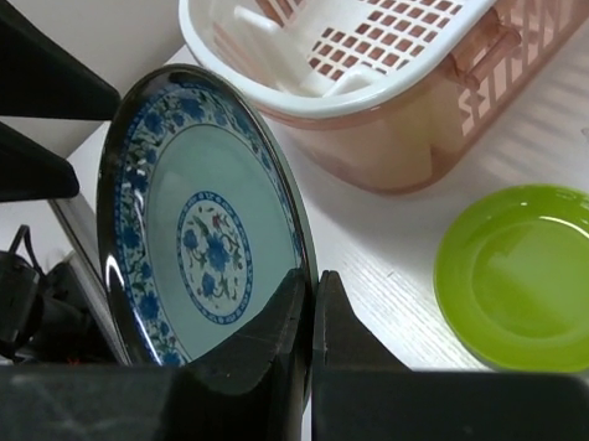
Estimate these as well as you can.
measured depth of point column 277, row 191: 0.157m
measured depth of point column 468, row 61: 0.301m
measured depth of point column 420, row 134: 0.360m
